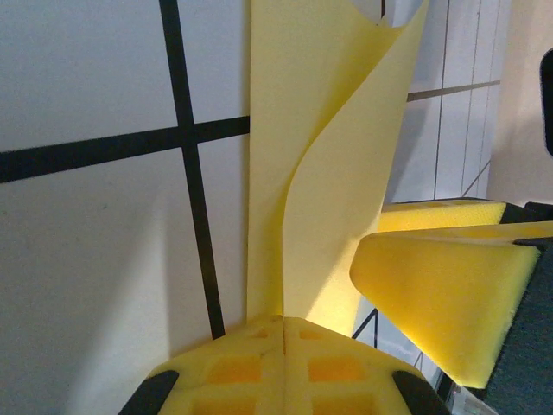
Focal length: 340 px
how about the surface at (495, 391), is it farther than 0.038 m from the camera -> yes
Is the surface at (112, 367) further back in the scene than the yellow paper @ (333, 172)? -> no
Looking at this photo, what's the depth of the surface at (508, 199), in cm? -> 51
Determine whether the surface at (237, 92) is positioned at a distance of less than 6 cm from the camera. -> no
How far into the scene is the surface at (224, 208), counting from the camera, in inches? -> 3
